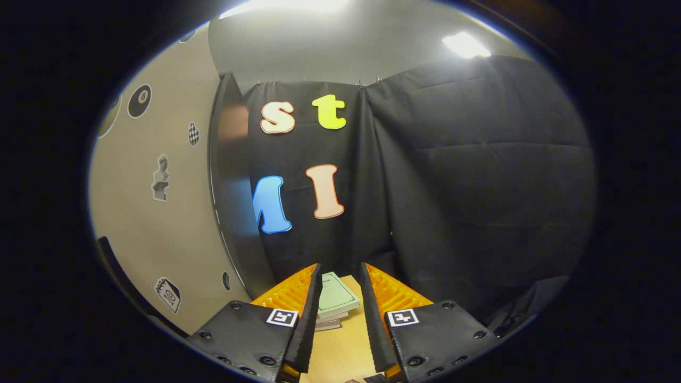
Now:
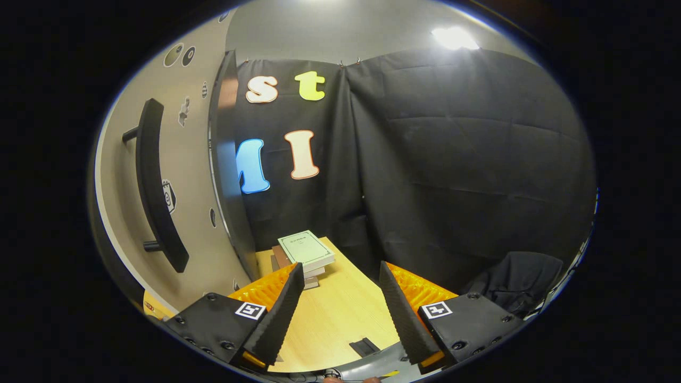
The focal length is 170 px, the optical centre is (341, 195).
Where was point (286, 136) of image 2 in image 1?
[307, 172]
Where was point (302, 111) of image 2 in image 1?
[323, 142]
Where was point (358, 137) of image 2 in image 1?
[385, 169]
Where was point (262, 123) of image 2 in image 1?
[280, 157]
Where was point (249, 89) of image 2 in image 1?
[263, 118]
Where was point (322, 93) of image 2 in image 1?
[343, 120]
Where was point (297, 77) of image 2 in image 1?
[314, 102]
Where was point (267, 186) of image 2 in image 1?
[289, 226]
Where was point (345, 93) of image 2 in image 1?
[368, 119]
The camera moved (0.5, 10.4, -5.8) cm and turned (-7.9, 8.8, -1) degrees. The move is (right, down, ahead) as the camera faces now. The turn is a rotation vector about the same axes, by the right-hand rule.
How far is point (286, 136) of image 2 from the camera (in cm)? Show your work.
In image 1: (307, 172)
Lens distortion: too large to triangulate
Depth by eye ≈ 81.8 cm
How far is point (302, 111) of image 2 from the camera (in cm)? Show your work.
In image 1: (323, 142)
Lens distortion: too large to triangulate
Depth by eye ≈ 83.7 cm
